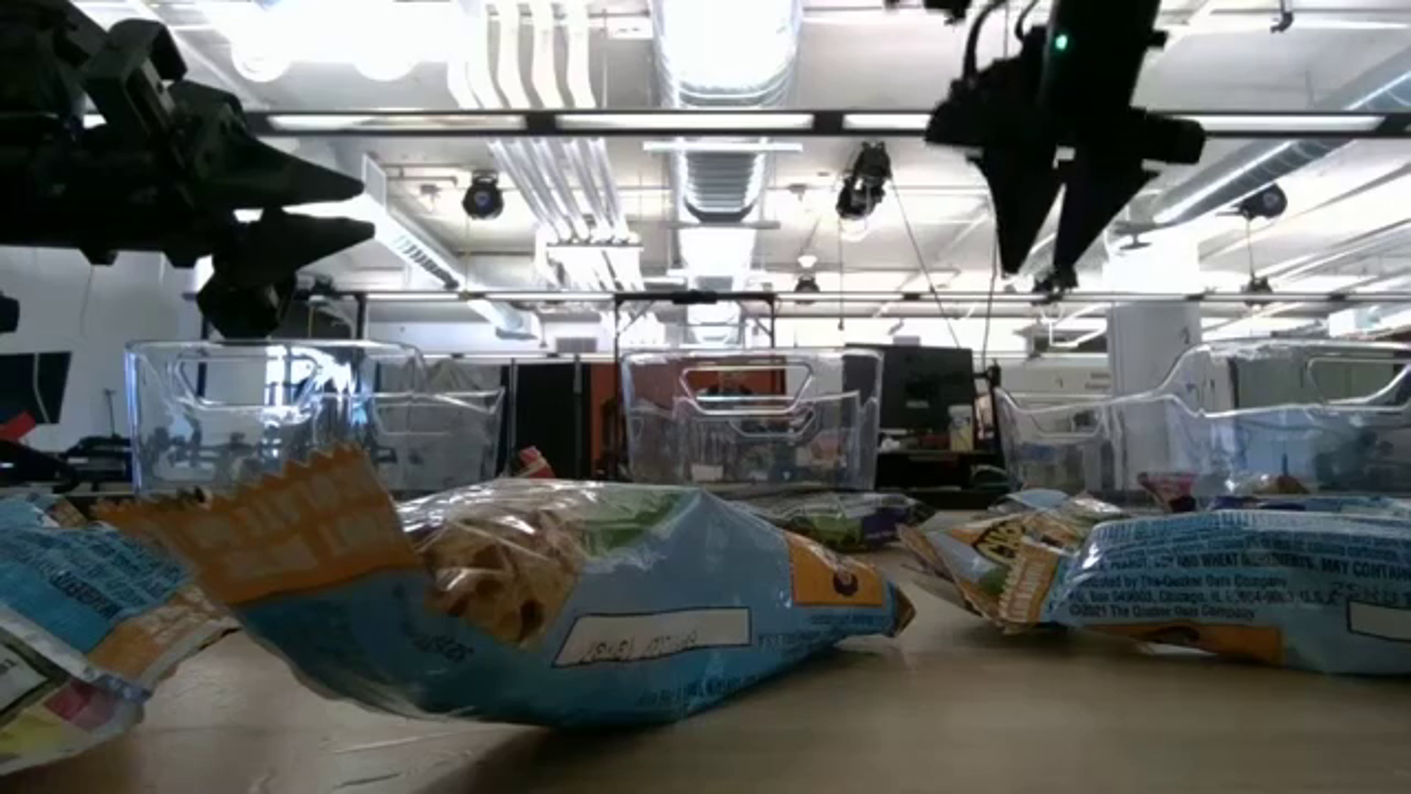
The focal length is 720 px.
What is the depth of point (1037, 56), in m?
0.438
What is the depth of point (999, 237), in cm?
45.5
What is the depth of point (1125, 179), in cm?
44.1
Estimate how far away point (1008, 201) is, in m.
0.442
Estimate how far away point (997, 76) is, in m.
0.445
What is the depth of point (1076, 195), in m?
0.469
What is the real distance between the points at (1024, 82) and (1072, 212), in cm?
9.2
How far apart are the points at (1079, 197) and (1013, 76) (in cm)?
9.1
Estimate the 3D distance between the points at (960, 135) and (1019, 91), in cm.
7.4
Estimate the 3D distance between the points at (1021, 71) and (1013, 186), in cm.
6.8
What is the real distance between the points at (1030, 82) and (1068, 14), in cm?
4.2
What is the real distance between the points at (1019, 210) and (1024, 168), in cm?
3.7
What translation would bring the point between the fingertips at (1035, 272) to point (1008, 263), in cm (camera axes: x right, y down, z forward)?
-2.4, -0.3, -1.5
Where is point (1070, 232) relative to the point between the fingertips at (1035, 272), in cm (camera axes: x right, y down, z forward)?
2.3, -2.6, 0.0
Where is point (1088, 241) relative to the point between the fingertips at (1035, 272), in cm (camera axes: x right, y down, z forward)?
3.0, -1.8, -1.0
